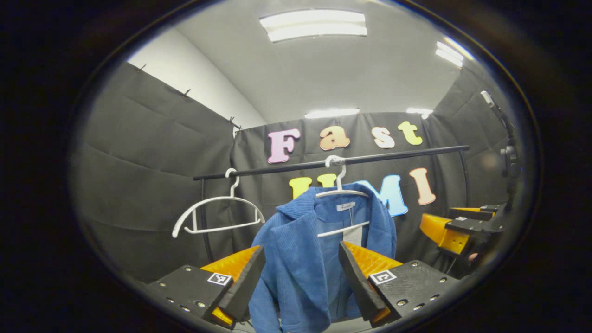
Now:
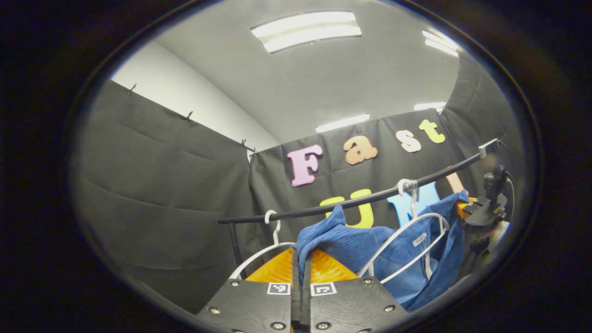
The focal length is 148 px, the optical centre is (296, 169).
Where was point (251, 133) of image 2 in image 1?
[241, 112]
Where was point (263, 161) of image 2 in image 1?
[246, 138]
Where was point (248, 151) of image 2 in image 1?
[235, 128]
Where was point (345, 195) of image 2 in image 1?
[313, 176]
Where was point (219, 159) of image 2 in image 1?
[207, 133]
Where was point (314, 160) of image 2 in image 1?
[291, 142]
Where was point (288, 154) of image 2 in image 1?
[269, 134]
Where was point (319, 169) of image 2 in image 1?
[294, 151]
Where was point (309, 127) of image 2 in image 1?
[297, 113]
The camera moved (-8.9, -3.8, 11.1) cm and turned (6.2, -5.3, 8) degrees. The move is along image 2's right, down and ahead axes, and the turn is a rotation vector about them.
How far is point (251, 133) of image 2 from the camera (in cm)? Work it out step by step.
Same point in image 1: (241, 112)
Lens distortion: too large to triangulate
Estimated depth ≈ 203.2 cm
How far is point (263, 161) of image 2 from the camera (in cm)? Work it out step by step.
Same point in image 1: (246, 138)
Lens distortion: too large to triangulate
Estimated depth ≈ 122.1 cm
